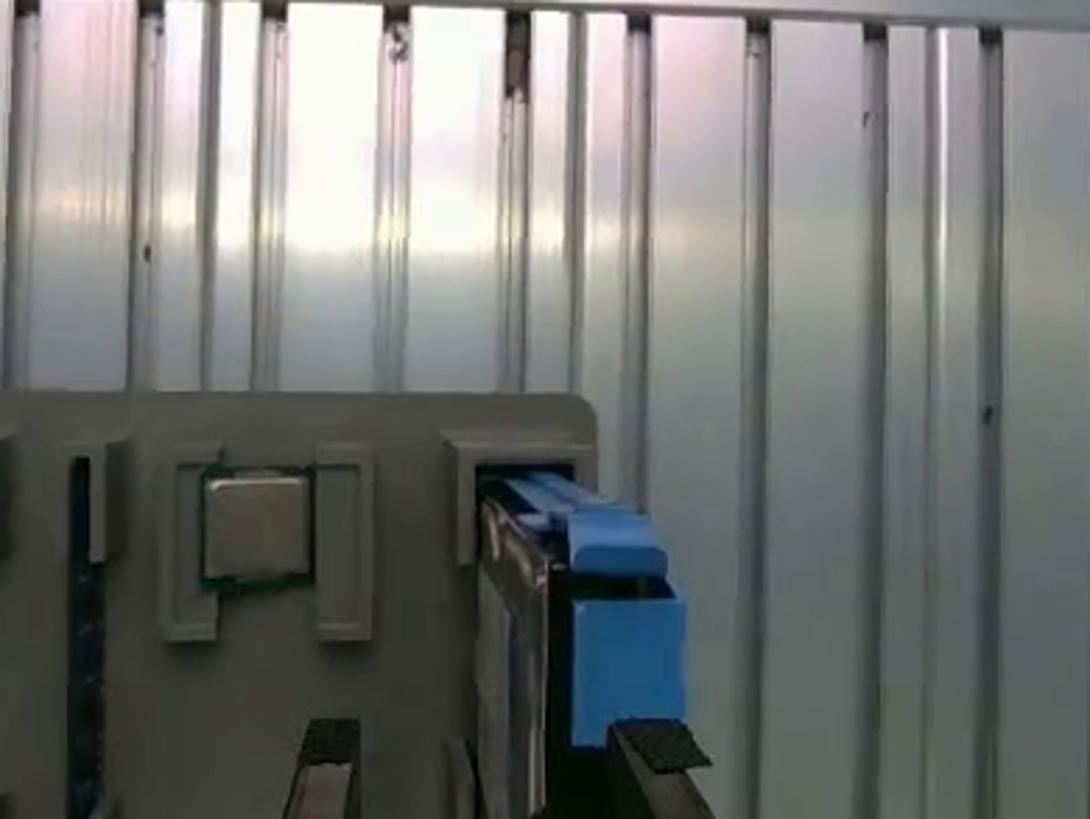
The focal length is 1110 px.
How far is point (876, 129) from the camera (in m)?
0.37
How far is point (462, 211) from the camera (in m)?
0.36
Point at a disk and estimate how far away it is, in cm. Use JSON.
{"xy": [577, 591], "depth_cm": 20.1}
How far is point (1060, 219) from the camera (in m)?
0.37
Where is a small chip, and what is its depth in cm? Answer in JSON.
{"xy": [255, 521], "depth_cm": 33.8}
